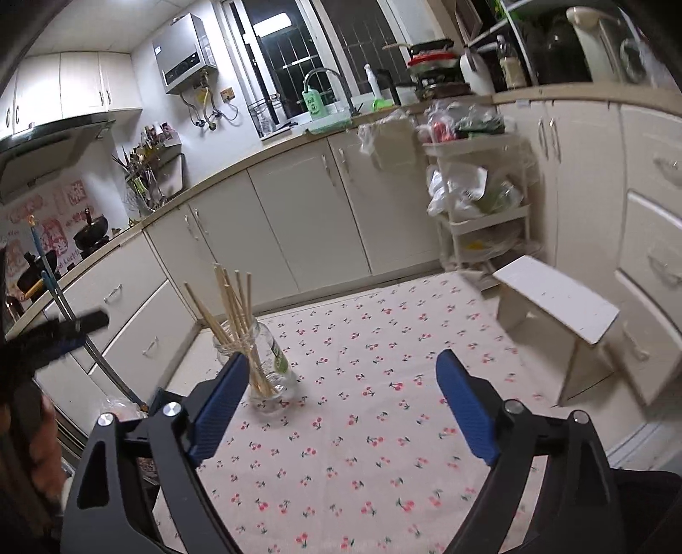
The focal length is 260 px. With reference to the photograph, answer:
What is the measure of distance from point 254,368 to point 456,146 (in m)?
0.791

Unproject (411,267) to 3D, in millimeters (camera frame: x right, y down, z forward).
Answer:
(315, -87, 1178)

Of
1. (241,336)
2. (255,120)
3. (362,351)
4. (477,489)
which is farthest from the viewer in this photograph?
(255,120)

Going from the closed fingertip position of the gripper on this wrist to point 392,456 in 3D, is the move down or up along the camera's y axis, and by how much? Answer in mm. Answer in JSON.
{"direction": "down", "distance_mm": 140}

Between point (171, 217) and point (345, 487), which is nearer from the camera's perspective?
point (345, 487)

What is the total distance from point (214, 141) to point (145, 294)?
1046mm

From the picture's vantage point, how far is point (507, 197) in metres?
0.726

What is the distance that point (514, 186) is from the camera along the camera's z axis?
768 millimetres

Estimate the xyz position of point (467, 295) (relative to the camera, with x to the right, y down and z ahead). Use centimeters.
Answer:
(19.7, 1.5, 38.2)

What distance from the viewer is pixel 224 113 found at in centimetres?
128.7

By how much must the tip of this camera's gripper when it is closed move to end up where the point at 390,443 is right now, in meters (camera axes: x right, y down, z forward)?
(0.050, 0.132, 0.112)

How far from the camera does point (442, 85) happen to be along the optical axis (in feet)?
2.521

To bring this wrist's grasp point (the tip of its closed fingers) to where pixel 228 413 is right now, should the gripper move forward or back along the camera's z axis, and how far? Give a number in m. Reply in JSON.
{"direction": "back", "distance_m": 0.045}

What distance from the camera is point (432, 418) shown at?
24.9cm

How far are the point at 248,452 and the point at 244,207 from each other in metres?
1.028

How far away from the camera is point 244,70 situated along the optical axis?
1.196m

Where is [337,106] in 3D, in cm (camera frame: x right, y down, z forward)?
(-3.3, -109.3, 132.5)

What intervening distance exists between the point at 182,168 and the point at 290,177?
42.65 inches

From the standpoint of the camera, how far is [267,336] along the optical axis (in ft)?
1.068

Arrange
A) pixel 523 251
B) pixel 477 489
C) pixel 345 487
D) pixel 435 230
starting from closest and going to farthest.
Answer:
pixel 477 489, pixel 345 487, pixel 523 251, pixel 435 230

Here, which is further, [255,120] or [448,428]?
[255,120]

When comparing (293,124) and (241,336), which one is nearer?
(241,336)

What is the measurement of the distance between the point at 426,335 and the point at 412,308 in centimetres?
6.4

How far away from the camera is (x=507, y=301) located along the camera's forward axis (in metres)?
0.675

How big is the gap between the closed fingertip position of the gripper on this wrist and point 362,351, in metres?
0.254

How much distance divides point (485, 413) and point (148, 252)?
5.342ft

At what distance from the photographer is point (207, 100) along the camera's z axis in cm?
121.8
